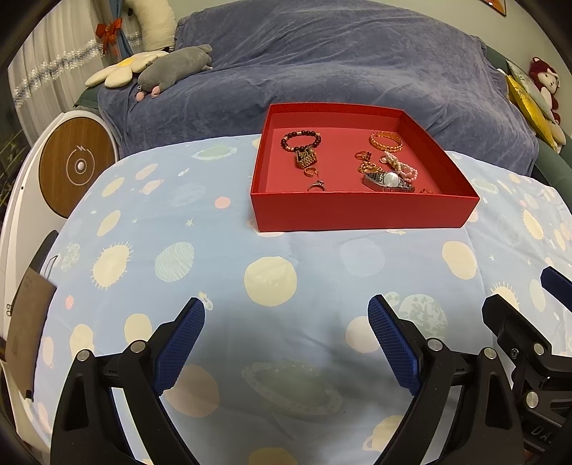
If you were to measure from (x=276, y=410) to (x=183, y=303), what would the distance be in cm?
11.8

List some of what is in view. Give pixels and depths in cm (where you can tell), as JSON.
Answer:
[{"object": "sofa", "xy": [322, 72], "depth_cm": 65.8}, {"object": "beaded bracelet", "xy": [301, 140]}, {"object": "watch", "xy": [390, 180], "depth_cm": 23.9}, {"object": "bangle", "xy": [386, 141]}, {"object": "box", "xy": [361, 211], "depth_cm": 19.1}, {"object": "table", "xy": [250, 250], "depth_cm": 20.6}]

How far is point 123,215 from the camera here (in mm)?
252

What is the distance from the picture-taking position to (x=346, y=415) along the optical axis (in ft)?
0.38

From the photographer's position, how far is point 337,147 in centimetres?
31.1

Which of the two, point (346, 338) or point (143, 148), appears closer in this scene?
point (346, 338)

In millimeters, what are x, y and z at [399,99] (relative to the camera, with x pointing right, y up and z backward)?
(398, 500, -595)

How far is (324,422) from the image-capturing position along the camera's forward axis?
114 mm

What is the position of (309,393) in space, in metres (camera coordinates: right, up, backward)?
(0.015, -0.107, -0.129)

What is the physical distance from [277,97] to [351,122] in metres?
0.46

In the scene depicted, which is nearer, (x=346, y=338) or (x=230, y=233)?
(x=346, y=338)

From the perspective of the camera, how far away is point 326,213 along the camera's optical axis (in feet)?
0.64

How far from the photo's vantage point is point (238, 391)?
0.428 ft

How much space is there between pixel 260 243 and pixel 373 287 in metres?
0.11

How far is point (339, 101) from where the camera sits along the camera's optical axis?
0.65 metres

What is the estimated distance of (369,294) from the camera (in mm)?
173

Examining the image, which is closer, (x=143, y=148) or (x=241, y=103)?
(x=241, y=103)

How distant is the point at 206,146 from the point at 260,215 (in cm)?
23.0
